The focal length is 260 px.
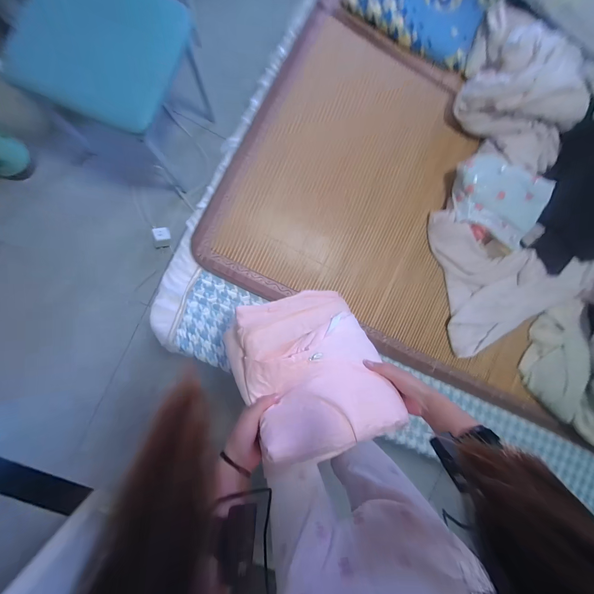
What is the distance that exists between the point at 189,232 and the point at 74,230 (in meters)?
0.889

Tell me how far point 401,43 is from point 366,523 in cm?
114.1

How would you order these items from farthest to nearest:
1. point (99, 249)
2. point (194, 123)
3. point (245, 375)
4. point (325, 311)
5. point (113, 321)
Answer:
point (113, 321) > point (99, 249) > point (194, 123) > point (325, 311) > point (245, 375)

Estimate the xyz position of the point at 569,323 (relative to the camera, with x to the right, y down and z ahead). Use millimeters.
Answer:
(833, 80, 793)

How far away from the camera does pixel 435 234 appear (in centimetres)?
73.2

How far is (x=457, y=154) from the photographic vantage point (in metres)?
0.737

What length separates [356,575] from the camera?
1.390 feet

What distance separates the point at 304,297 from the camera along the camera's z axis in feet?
1.757

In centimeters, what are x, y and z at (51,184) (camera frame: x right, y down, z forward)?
(-99.2, -45.6, 105.0)

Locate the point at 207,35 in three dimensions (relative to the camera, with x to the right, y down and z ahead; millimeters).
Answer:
(-426, -1250, 1241)

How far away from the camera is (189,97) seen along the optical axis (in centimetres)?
105.7

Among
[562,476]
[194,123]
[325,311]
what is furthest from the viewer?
[194,123]

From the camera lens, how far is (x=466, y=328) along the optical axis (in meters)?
0.755

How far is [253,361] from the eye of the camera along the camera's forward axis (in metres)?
0.442

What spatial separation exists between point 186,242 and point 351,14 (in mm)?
729

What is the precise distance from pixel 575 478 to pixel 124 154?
79.59 inches

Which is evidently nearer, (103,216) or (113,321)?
(103,216)

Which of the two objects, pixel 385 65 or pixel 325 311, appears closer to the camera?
pixel 325 311

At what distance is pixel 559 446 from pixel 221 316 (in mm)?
1112

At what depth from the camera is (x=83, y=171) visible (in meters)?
1.084

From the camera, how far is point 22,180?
100.9 centimetres

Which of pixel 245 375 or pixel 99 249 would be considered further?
pixel 99 249

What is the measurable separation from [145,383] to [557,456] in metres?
1.605
